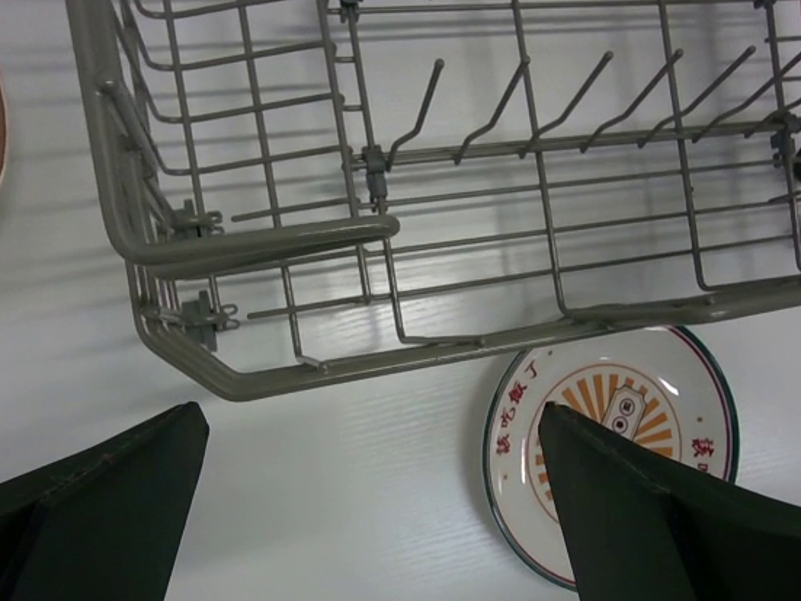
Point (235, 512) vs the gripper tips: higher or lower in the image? lower
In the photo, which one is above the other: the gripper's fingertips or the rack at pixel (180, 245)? the rack at pixel (180, 245)
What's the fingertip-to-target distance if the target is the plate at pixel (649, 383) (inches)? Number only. 13.0
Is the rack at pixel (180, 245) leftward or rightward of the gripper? left
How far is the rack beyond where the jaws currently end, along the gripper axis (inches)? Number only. 0.8
